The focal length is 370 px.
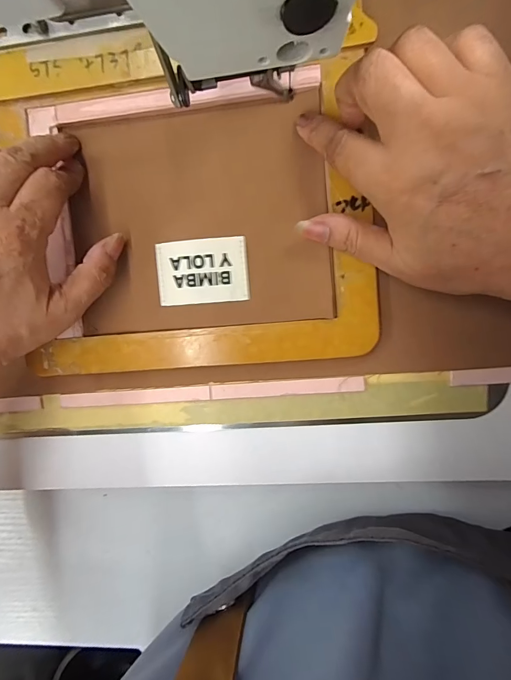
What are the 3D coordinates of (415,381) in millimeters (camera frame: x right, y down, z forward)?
(102, 27, 235)

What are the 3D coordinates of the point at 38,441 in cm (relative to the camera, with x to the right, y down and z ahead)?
(-15.9, 7.5, 26.9)

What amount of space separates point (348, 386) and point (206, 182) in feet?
0.524

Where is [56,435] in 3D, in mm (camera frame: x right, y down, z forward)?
(-144, 69, 266)

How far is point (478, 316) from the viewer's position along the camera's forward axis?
225 mm

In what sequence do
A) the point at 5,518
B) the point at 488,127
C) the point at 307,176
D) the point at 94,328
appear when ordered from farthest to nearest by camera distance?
the point at 5,518
the point at 94,328
the point at 307,176
the point at 488,127

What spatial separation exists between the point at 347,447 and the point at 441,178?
0.184 meters

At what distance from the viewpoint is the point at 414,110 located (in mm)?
165

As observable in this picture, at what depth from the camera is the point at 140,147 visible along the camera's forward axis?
0.238m

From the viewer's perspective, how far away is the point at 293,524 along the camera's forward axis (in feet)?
0.903

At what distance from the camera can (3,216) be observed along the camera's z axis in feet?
0.608

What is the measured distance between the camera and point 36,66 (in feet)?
0.749

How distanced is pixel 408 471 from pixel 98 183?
0.291 metres

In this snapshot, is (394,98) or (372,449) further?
(372,449)

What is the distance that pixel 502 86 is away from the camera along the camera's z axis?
160 millimetres

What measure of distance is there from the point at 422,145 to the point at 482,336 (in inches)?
4.80

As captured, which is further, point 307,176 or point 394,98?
point 307,176

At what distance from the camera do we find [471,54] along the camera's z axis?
0.165 meters

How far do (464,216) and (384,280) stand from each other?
64 mm

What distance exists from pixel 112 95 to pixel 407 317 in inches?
9.12

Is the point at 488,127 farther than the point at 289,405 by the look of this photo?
No

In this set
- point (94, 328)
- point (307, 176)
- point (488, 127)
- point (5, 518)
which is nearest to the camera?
point (488, 127)

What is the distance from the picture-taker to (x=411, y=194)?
17.4 centimetres
